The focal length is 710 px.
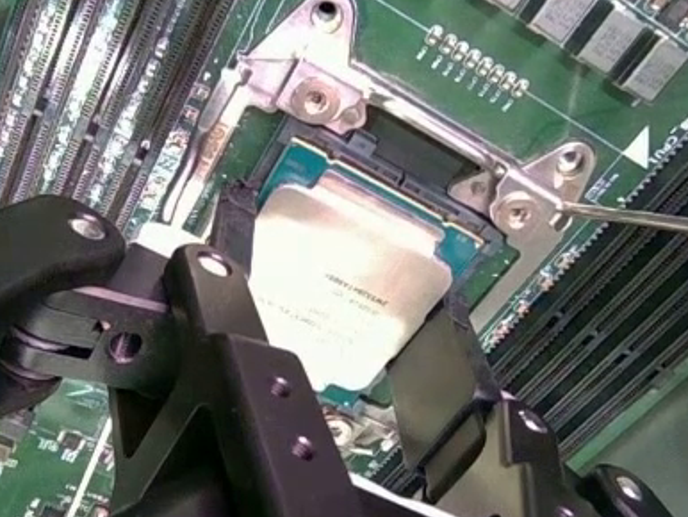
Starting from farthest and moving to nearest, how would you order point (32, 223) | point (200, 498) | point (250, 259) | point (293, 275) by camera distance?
1. point (293, 275)
2. point (250, 259)
3. point (32, 223)
4. point (200, 498)

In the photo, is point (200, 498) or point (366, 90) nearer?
point (200, 498)

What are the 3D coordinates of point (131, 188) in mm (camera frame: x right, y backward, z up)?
(-43, -141, 14)

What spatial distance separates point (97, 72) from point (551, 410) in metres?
0.13

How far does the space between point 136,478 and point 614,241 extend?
11.0 cm

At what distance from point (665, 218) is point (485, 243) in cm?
3.7

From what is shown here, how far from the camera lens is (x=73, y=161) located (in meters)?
0.14

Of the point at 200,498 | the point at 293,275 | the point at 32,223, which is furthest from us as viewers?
the point at 293,275

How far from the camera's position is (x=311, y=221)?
0.14 meters

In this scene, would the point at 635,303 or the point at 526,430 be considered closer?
the point at 526,430

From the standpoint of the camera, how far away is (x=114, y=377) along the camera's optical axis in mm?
104

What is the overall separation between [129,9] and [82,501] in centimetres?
13.8

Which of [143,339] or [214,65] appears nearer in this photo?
[143,339]

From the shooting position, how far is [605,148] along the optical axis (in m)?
0.14

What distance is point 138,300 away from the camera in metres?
0.10

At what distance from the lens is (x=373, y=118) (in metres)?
0.14

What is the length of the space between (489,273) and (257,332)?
0.07 m

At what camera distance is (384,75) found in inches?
5.28

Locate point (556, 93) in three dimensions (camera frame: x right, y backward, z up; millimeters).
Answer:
(39, -138, 31)

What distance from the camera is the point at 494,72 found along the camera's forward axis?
0.14 meters

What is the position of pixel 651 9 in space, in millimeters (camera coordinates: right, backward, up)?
(53, -130, 43)

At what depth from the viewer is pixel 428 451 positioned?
0.13 metres

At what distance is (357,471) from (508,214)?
84mm
